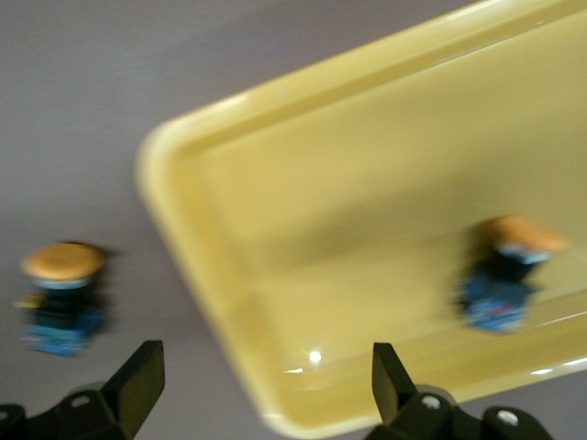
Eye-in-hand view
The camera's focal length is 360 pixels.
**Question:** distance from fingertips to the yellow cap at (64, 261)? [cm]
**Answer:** 16.6 cm

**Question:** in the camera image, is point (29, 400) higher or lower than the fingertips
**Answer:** lower

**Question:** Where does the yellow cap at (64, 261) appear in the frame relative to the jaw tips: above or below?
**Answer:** above

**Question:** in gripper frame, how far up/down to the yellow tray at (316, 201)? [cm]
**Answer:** up by 6.4 cm

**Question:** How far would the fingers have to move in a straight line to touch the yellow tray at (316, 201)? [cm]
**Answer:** 11.3 cm

